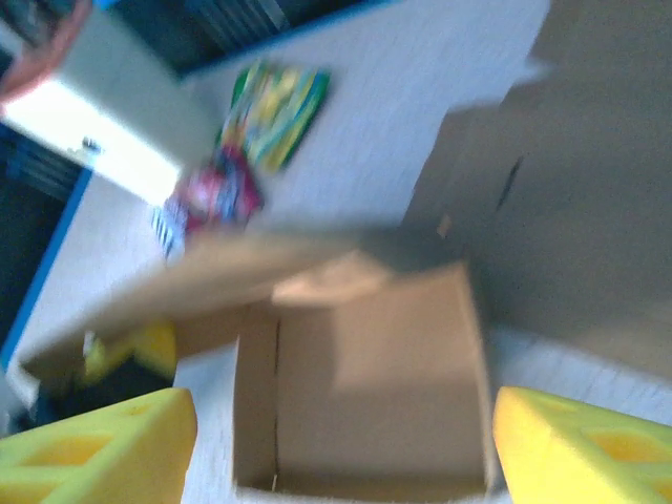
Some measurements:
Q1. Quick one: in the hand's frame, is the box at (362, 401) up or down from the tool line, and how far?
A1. down: 0.170 m

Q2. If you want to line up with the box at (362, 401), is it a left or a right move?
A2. right

